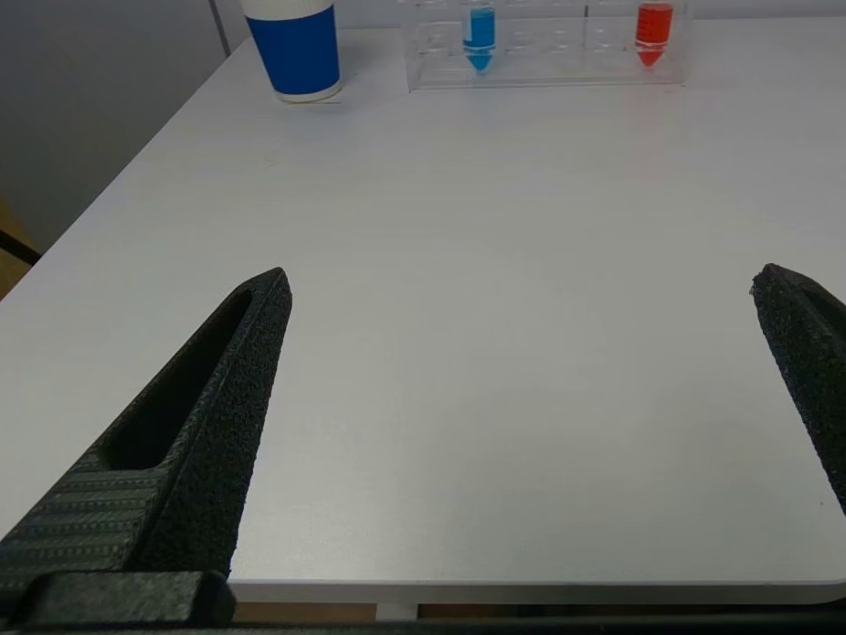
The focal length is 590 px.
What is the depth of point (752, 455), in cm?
23.7
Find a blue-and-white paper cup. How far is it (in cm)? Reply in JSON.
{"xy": [295, 47], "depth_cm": 46.7}
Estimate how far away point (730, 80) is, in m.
0.501
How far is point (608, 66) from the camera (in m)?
0.506
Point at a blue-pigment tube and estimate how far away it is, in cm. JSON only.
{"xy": [478, 15], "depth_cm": 47.8}
